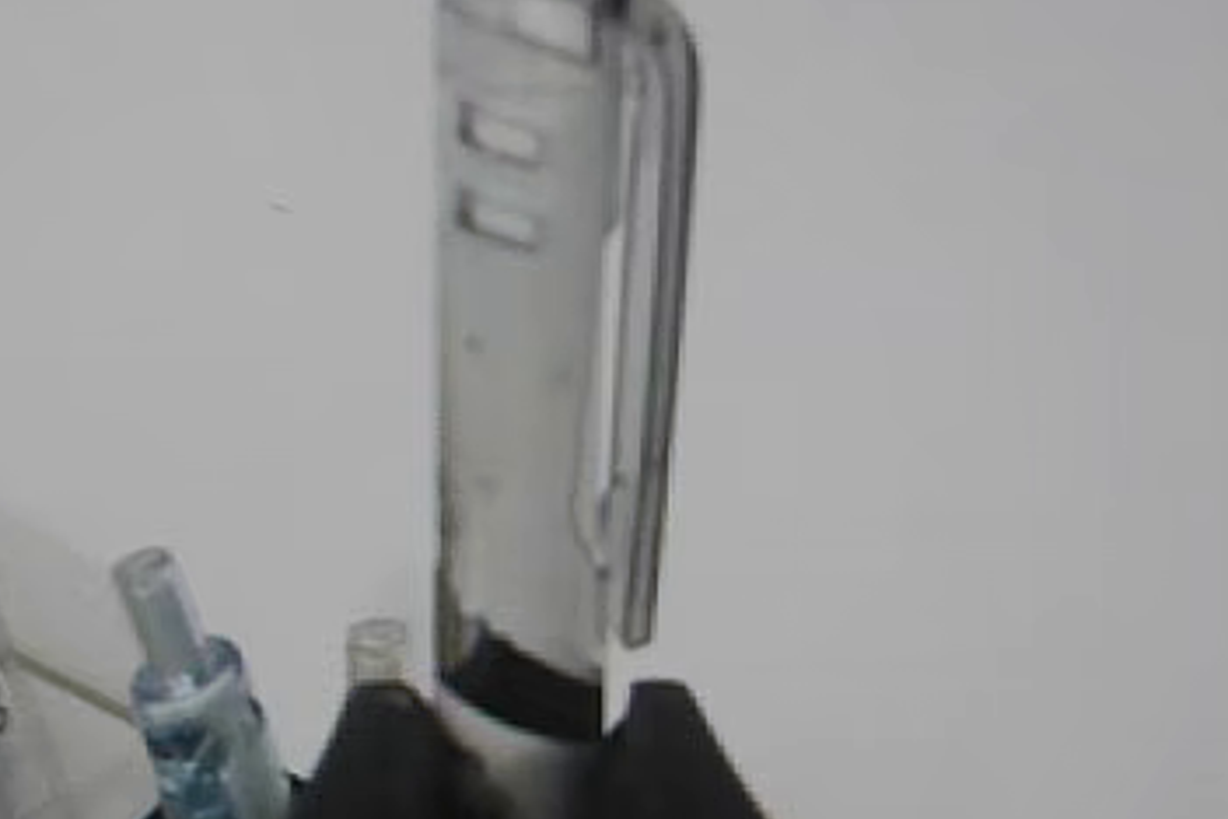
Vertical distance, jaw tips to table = 15.1 cm
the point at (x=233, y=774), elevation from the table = 11.7 cm
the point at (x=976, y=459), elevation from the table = 0.0 cm
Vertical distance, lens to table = 24.3 cm
